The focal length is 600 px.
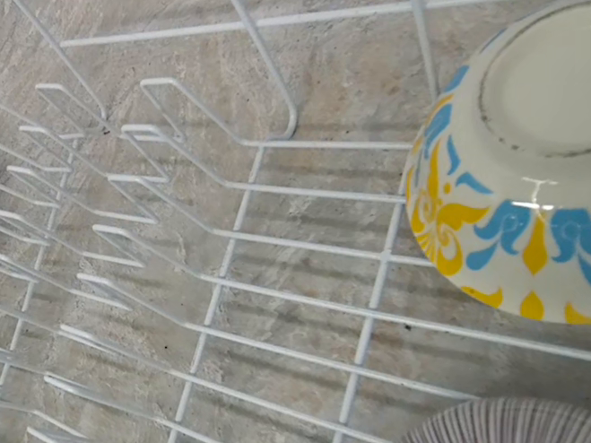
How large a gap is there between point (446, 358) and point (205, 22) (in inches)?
10.34

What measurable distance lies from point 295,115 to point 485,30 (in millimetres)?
95

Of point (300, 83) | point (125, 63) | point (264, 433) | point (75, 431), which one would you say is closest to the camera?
point (264, 433)

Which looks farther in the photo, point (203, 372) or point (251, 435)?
point (203, 372)

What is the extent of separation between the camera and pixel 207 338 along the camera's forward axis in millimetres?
346

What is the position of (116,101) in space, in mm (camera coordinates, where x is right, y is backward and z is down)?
(-133, -446, -84)

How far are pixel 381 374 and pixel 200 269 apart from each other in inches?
5.00

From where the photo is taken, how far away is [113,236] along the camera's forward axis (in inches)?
15.77

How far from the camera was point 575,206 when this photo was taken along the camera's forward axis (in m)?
0.232

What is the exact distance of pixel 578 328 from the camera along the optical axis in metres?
0.287

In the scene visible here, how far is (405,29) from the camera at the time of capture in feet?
1.220

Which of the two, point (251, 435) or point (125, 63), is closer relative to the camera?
point (251, 435)

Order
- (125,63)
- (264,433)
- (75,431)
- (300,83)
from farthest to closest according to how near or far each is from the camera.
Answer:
(125,63) → (300,83) → (75,431) → (264,433)

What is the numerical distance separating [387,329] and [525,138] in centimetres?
11.0

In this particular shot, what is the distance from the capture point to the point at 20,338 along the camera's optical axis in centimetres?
40.2

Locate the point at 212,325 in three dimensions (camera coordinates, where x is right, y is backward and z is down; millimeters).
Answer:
(-48, -346, 56)

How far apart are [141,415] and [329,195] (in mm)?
159

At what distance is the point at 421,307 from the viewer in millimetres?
312

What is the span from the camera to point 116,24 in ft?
1.557

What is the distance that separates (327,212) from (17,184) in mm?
266

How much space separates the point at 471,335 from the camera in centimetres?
28.0

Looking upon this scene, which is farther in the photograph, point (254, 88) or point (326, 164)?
point (254, 88)

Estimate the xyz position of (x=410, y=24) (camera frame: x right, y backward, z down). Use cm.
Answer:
(5.3, -37.1, -9.5)
